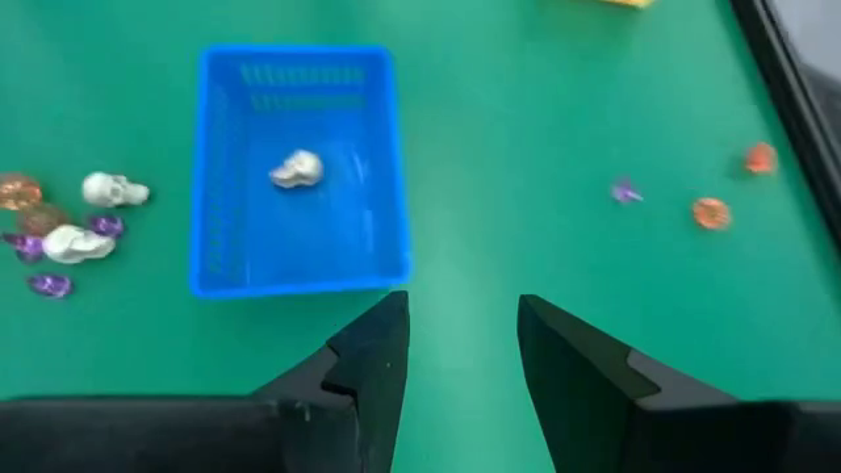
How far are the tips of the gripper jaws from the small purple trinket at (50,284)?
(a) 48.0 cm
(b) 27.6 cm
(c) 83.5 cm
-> (b)
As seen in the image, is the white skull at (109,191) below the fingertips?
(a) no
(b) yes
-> (a)
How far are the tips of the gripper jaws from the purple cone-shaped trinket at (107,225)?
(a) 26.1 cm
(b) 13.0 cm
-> (a)
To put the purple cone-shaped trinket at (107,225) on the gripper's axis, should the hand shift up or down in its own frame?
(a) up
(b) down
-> (b)
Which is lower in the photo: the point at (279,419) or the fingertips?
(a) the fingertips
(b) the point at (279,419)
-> (b)
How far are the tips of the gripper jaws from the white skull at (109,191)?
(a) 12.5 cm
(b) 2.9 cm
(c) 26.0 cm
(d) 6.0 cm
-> (c)
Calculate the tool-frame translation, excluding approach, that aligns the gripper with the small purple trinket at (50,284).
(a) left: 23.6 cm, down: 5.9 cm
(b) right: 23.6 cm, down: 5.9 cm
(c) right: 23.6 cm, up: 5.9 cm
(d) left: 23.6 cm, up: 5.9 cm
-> (a)
